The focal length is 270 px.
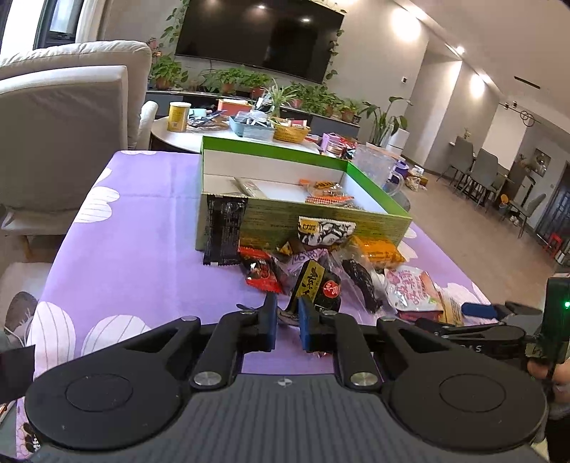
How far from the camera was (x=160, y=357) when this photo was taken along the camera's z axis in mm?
64

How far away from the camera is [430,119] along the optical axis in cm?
357.0

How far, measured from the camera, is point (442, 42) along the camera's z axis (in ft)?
8.522

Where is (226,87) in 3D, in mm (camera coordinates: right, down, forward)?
(-536, -1429, 2184)

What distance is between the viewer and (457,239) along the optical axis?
81.16 inches

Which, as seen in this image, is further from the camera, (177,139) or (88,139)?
(177,139)

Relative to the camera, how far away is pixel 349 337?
81 mm

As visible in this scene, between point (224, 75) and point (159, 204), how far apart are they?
7.733 ft

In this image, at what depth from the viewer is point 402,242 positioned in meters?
0.415

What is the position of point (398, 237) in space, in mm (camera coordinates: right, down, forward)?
(159, -1, 345)

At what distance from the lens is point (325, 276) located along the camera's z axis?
0.167 m

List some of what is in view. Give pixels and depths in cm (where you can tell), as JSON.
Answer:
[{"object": "green box", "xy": [270, 220], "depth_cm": 27.3}, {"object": "black packet", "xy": [223, 232], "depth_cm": 24.8}, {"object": "grey armchair", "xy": [64, 118]}]

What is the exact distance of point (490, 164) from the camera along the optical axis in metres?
2.832

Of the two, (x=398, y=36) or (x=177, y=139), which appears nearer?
(x=177, y=139)

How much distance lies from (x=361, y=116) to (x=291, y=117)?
966mm

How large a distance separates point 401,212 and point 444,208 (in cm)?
297.4

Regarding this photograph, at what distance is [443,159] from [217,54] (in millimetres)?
3950

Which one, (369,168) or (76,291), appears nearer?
(76,291)
